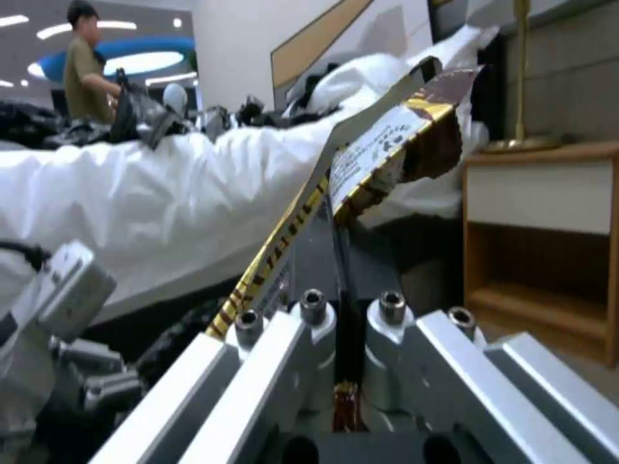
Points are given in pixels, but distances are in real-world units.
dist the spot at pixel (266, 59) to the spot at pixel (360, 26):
1.092 metres.
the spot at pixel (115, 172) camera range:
0.498 metres.
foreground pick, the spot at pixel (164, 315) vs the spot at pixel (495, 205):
The spot at pixel (164, 315).
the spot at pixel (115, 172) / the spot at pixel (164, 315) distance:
0.209 metres.
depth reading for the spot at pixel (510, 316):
0.970 metres.
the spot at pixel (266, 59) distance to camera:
2.438 metres.
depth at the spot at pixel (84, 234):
0.469 metres.
